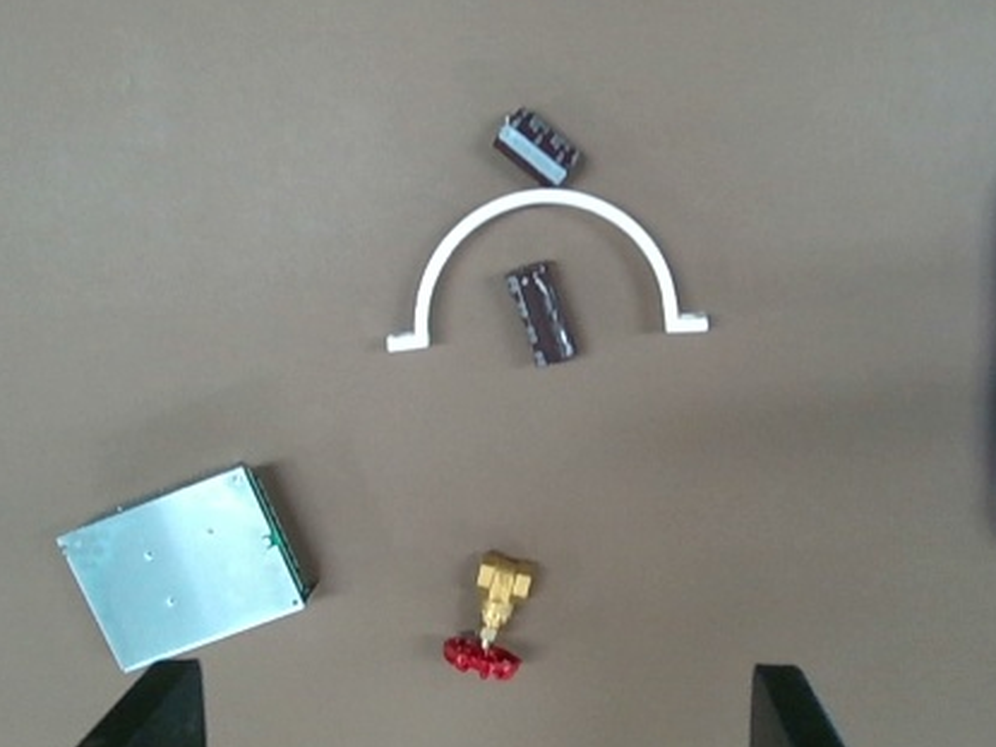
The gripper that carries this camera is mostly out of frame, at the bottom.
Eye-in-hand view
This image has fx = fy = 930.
The white curved bracket, left of the hand or right of it?
(a) left
(b) right
Answer:
b
What vertical offset, in the gripper frame, lies between the white curved bracket and the gripper's approach axis?
(a) down 51 mm
(b) up 51 mm
Answer:
b
How far does the TCP still need to travel forward to reach the level of the white curved bracket?
(a) 602 mm
(b) 416 mm
Answer:
b
